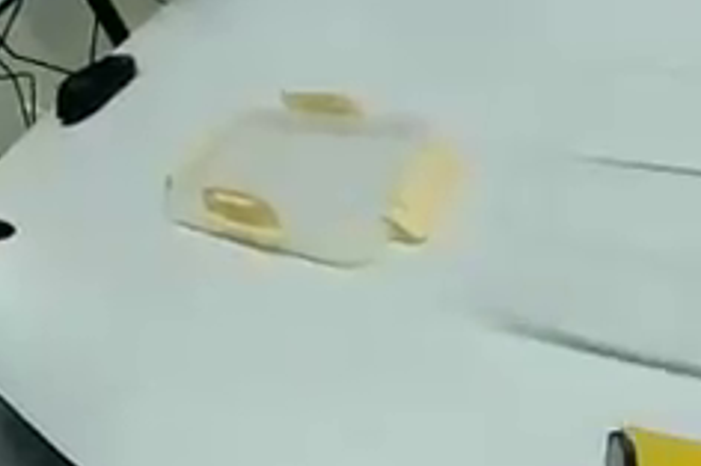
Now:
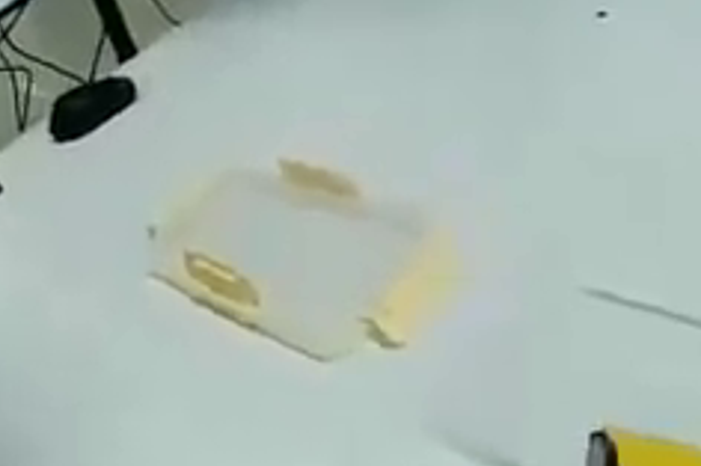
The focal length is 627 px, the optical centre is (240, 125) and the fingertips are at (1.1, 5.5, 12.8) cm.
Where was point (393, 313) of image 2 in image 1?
[411, 209]
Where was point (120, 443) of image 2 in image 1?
[162, 384]
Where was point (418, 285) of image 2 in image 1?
[430, 181]
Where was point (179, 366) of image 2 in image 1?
[210, 299]
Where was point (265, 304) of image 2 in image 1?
[285, 223]
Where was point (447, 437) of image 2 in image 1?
[480, 316]
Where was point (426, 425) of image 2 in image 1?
[457, 308]
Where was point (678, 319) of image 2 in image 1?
[690, 173]
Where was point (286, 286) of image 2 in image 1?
[304, 205]
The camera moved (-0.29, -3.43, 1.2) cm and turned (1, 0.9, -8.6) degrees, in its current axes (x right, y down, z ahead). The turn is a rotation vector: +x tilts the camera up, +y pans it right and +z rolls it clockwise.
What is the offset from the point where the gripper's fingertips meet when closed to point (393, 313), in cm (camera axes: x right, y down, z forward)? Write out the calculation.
Match in image 1: (411, 209)
Lens distortion: too large to triangulate
Estimated depth ≈ 31.1 cm
Right of the camera ≈ 8.0 cm
Down from the camera ≈ 9.8 cm
From the fingertips = (right, down, depth) - fingertips = (8.0, 9.8, 31.1) - (1.1, 5.5, 12.8) = (6.9, 4.3, 18.3) cm
Would the fingertips close on that exact spot? no
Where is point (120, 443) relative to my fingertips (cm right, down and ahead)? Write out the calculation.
Match in image 1: (162, 384)
Lens distortion: too large to triangulate
Estimated depth ≈ 29.5 cm
Right of the camera ≈ -6.3 cm
Down from the camera ≈ 16.8 cm
From the fingertips = (right, down, depth) - fingertips = (-6.3, 16.8, 29.5) - (1.1, 5.5, 12.8) = (-7.4, 11.3, 16.7) cm
Would the fingertips close on that exact spot? no
